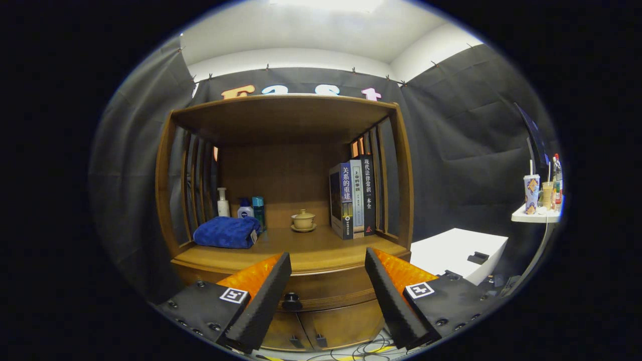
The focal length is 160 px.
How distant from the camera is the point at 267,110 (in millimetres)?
349

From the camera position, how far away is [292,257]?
34.4 centimetres

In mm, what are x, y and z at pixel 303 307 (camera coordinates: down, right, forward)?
(310, -52, 271)

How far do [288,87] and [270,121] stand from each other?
762 millimetres

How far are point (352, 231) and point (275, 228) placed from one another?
0.33 meters

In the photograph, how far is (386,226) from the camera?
1.461 feet

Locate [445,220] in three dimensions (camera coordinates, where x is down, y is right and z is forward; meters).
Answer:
(0.288, 0.901, 0.985)

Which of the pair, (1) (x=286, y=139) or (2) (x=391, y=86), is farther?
(2) (x=391, y=86)

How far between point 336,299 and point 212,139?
2.236 feet

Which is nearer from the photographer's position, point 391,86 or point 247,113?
point 247,113

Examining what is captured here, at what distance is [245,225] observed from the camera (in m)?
0.43

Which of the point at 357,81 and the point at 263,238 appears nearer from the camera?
the point at 263,238

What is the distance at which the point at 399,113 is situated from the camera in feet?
1.16

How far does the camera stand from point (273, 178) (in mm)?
644

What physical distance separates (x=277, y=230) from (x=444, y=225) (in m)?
1.17

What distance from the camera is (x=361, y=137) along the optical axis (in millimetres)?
585

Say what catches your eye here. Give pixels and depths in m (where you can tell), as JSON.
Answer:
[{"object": "lid", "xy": [303, 215], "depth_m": 0.572}, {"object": "brown wooden cabinet", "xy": [406, 165], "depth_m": 0.340}, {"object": "white bottle", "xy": [222, 202], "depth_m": 0.540}, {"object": "small blue bottle", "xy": [245, 208], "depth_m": 0.556}, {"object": "drawer", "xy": [326, 294], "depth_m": 0.286}, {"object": "paper cup", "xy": [530, 193]}]

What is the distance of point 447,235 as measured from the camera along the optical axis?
2.189ft
